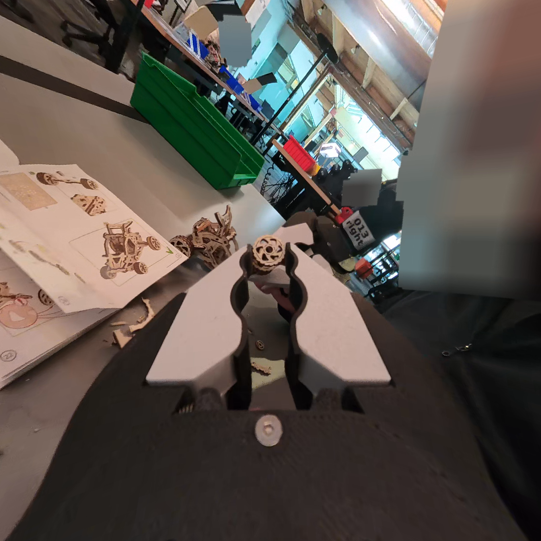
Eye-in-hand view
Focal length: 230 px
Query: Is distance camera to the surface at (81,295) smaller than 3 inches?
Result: No
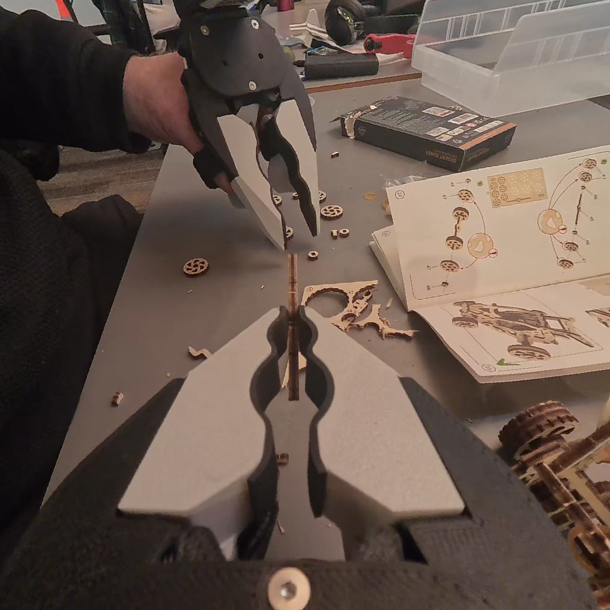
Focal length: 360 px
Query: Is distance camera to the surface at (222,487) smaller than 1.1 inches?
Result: No
